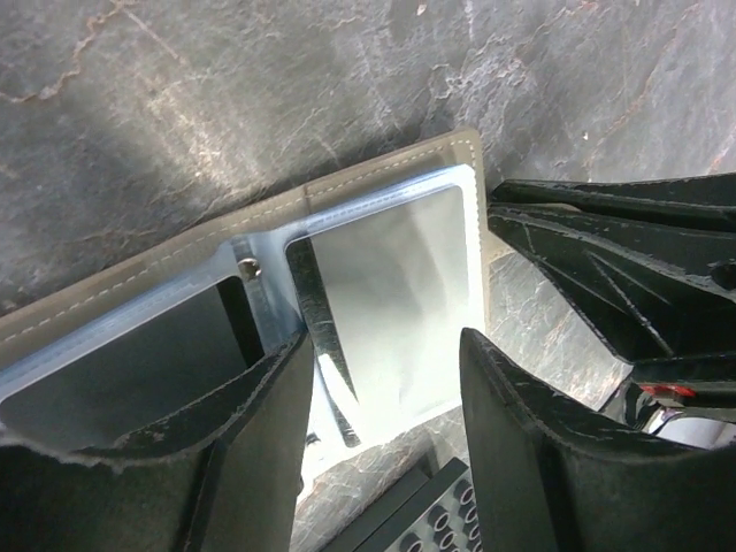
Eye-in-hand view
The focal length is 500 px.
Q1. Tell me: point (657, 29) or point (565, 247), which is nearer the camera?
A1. point (565, 247)

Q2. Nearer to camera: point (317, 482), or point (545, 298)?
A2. point (317, 482)

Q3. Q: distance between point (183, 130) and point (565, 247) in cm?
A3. 12.5

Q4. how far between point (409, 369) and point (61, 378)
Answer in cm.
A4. 10.1

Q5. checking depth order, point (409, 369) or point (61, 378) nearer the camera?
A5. point (61, 378)

